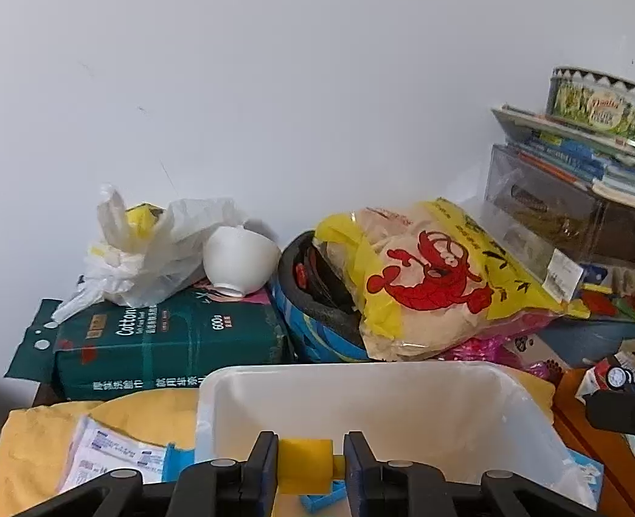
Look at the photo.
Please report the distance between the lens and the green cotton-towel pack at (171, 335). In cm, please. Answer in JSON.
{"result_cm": 45.5}

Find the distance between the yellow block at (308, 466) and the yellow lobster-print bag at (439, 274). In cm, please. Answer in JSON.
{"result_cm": 35.0}

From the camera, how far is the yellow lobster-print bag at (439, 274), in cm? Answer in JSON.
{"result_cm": 44.7}

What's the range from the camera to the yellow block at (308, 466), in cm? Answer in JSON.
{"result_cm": 12.4}

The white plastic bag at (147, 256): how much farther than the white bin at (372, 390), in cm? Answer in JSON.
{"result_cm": 9.1}

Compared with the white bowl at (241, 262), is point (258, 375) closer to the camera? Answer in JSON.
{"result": true}

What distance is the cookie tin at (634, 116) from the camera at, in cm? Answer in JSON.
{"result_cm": 37.9}

